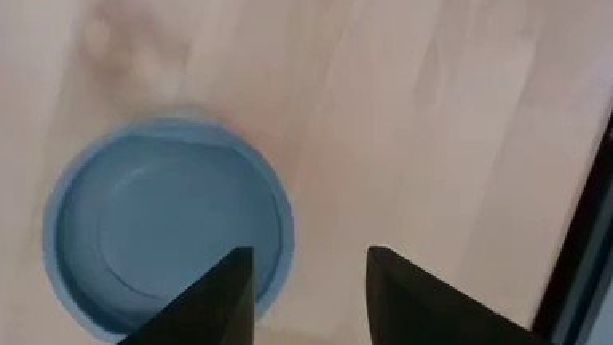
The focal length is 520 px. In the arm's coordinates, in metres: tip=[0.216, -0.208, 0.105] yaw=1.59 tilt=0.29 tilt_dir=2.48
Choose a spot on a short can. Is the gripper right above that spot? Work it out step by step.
Short can: pixel (170, 229)
Where the gripper would land: (233, 187)
Gap right in the image ≈ -0.027 m
Gap up in the image ≈ -0.018 m
Image right, in the arm's axes = (cos(yaw), sin(yaw)) = (cos(1.59), sin(1.59)) = (-0.019, 1.000)
Image up, in the arm's axes = (-sin(yaw), cos(yaw)) = (-1.000, -0.019)
Move = gap right × image right + gap up × image up = -0.027 × (-0.019, 1.000) + (-0.018) × (-1.000, -0.019) = (0.019, -0.027) m
Target = tip + move = (0.216, -0.208) + (0.019, -0.027) = (0.235, -0.235) m
Length of the move = √(0.019² + (-0.027)²) = 0.033 m
Lined up (within 0.02 m)? 0.033 ≥ 0.02, so no
